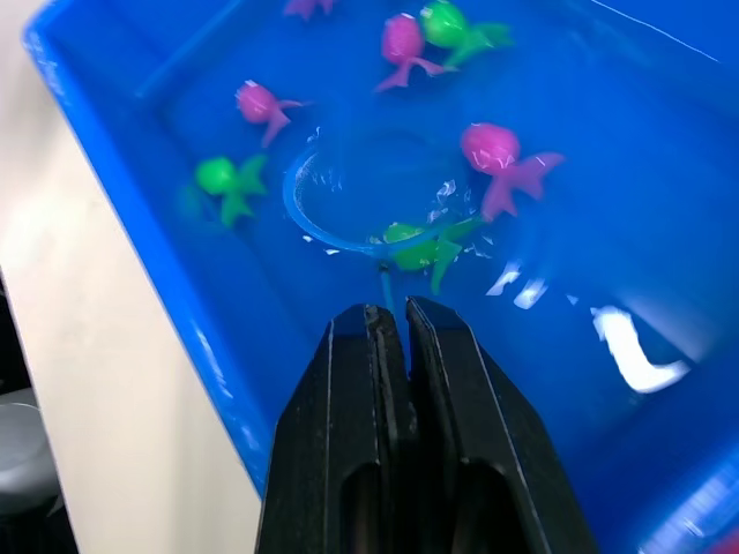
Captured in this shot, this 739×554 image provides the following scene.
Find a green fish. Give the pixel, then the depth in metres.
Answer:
(420, 249), 0.152 metres

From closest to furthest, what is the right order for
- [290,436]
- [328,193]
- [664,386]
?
1. [290,436]
2. [664,386]
3. [328,193]

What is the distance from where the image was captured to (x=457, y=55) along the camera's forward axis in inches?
6.88

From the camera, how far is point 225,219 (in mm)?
177

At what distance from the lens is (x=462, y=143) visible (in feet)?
0.52

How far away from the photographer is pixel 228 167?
0.18m

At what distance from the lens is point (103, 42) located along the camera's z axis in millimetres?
197

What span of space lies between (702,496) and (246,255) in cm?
14.6

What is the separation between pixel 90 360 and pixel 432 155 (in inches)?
7.65

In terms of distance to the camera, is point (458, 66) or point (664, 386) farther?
point (458, 66)

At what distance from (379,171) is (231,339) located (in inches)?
3.40

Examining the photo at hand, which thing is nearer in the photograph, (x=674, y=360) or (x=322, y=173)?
(x=674, y=360)

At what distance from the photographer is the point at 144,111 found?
0.707 feet

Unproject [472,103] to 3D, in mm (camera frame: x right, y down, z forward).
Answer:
(38, -63, 167)

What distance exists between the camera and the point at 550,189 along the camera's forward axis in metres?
0.15

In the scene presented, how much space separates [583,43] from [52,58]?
0.686 feet

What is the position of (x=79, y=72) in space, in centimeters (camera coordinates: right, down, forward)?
(-12.3, -8.6, 19.0)

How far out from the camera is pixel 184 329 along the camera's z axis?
0.11 m

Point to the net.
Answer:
(370, 208)
